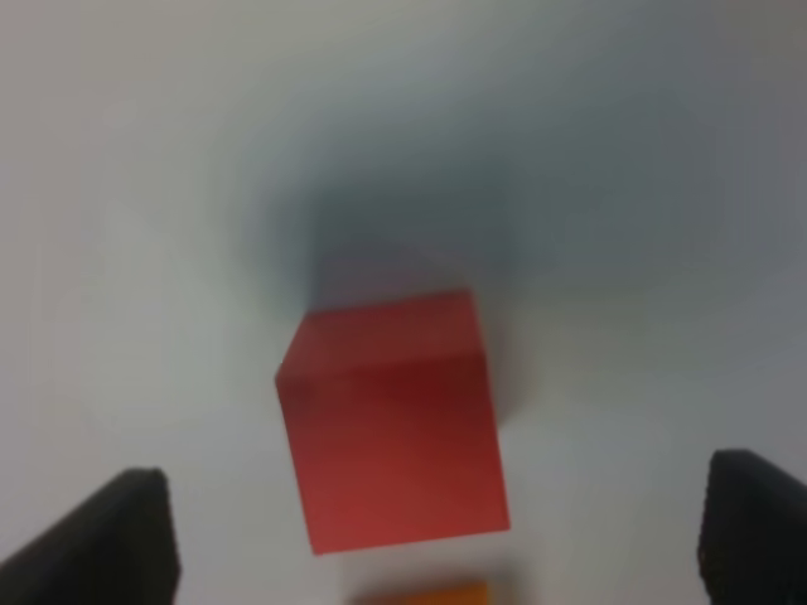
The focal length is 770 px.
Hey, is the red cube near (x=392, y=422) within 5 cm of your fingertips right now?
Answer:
Yes.
